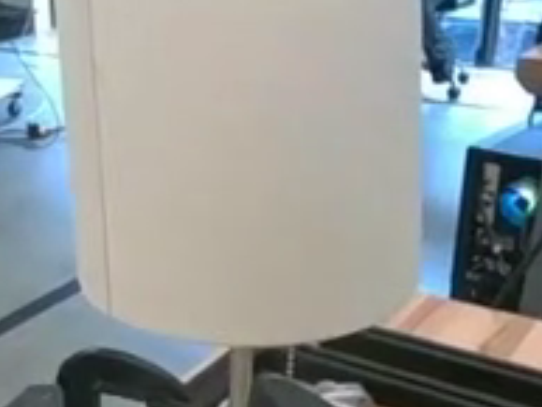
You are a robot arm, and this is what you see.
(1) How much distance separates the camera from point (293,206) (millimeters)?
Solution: Roughly 357 mm from the viewpoint.
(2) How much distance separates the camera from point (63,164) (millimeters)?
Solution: Roughly 3853 mm from the viewpoint.
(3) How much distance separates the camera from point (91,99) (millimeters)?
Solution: Roughly 360 mm from the viewpoint.
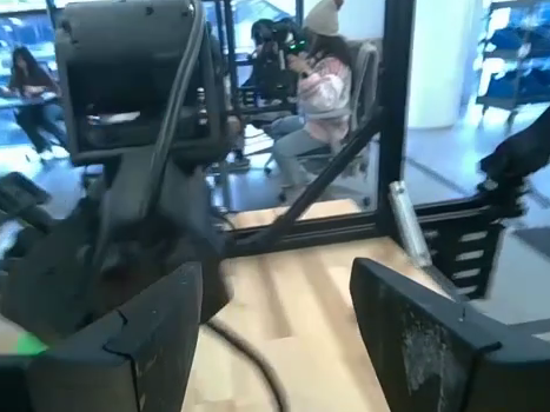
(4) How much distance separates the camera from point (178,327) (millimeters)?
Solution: Roughly 78 mm from the viewpoint.
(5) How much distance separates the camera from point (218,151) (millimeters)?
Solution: Roughly 195 mm from the viewpoint.
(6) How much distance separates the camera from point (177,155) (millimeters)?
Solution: Roughly 190 mm from the viewpoint.
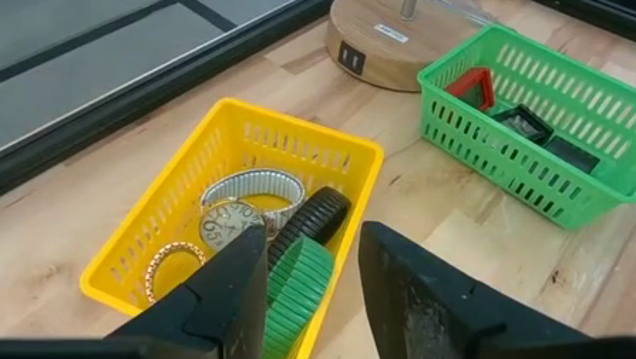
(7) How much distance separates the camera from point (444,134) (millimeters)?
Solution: Roughly 347 mm from the viewpoint.
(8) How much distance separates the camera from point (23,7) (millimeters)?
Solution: Roughly 1909 mm from the viewpoint.
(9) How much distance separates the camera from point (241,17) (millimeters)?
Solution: Roughly 1977 mm from the viewpoint.
